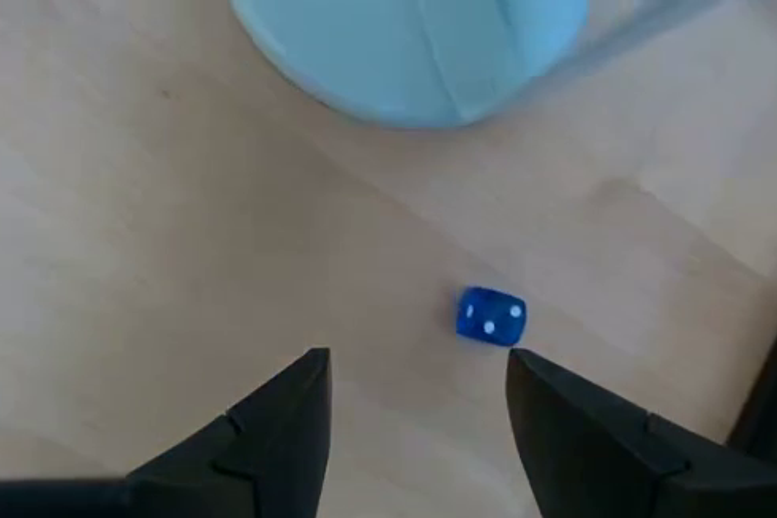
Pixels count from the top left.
the tiny blue die located at [490, 315] width (millimetres): 18
